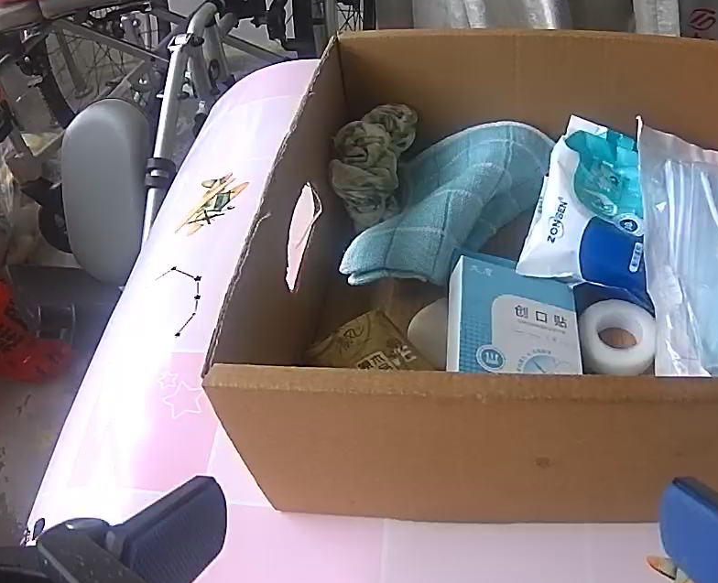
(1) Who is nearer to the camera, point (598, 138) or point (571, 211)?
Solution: Point (571, 211) sits closer.
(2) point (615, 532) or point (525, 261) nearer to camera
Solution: The closer one is point (615, 532).
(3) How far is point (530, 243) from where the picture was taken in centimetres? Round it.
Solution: About 39 centimetres.
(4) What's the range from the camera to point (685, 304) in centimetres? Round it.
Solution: Estimated at 34 centimetres.
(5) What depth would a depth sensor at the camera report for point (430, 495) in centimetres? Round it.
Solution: Estimated at 30 centimetres.
